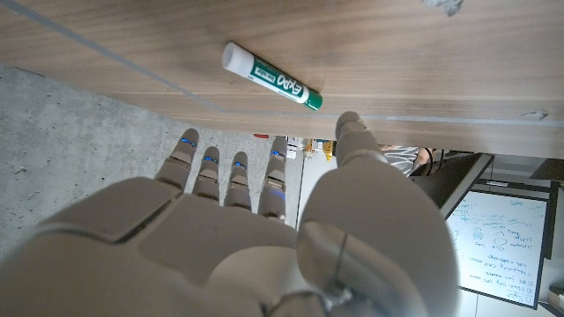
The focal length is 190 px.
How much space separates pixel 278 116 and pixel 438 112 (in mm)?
226

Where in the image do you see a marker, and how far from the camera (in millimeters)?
(271, 76), 168 millimeters

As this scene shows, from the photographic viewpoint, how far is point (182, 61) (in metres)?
0.19

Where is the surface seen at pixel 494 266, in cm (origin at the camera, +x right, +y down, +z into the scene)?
(168.1, 74.3, 151.9)

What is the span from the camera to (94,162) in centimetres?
38.2

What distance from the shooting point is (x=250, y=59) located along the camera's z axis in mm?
151

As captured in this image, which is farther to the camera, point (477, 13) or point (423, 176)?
point (423, 176)

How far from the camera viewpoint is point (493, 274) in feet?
5.00

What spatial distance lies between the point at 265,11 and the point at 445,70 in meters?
0.14

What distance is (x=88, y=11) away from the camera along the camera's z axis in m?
0.14

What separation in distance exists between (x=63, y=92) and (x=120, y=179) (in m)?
0.17

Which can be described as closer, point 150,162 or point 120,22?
point 120,22

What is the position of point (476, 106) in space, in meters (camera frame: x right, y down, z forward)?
(0.205, -0.054, 0.202)

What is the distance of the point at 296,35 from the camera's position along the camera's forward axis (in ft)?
0.43

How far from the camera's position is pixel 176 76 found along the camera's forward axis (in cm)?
22.8

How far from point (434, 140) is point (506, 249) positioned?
194.4 cm

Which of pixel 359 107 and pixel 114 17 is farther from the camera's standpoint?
pixel 359 107

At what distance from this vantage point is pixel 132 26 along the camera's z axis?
0.14 m
